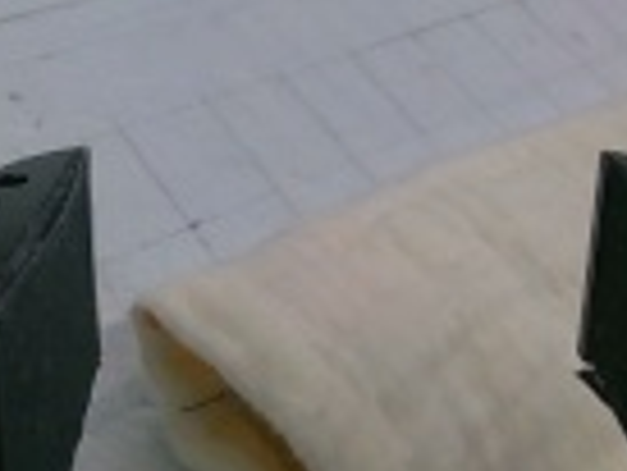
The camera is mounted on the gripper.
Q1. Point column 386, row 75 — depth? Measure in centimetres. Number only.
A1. 21.5

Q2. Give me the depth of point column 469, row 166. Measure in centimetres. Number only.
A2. 17.8

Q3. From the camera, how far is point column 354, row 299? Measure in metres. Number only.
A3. 0.141

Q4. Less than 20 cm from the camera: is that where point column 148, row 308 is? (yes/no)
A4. yes

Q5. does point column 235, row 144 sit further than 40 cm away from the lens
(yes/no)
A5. no

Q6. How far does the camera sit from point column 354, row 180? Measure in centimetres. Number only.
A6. 19.3

